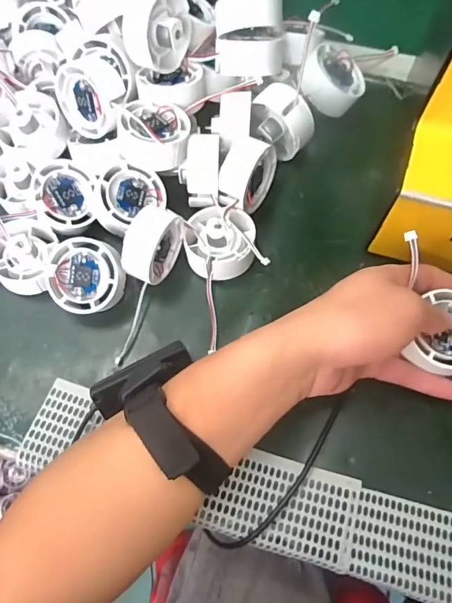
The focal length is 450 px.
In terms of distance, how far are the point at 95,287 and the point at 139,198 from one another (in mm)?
78

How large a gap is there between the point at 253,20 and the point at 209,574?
470mm

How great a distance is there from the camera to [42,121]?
1.208 feet

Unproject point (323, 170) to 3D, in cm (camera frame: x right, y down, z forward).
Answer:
(8.5, -11.3, 41.1)

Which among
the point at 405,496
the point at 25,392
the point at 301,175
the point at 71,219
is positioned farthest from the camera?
the point at 301,175

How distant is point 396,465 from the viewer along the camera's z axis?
0.300m

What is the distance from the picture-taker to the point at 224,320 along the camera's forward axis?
33.8 cm

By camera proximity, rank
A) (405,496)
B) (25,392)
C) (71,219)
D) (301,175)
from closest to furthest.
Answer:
(405,496), (25,392), (71,219), (301,175)

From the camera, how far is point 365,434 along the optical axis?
30.7 centimetres

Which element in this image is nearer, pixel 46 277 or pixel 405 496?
pixel 405 496

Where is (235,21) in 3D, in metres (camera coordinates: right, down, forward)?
(0.007, -0.223, 0.381)

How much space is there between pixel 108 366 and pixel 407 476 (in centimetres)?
22.0

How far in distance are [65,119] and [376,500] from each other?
1.207ft

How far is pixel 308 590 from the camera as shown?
39.3 centimetres

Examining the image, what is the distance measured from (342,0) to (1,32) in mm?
487

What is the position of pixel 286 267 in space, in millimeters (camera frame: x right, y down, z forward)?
(46, -26, 355)

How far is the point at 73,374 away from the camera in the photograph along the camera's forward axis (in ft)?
1.068

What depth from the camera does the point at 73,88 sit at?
0.356 m

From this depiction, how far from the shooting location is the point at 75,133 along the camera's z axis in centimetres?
37.8

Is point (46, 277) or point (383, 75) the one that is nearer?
point (46, 277)

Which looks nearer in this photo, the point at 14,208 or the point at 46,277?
the point at 46,277

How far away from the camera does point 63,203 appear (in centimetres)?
35.2

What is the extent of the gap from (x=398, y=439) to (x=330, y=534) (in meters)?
0.079
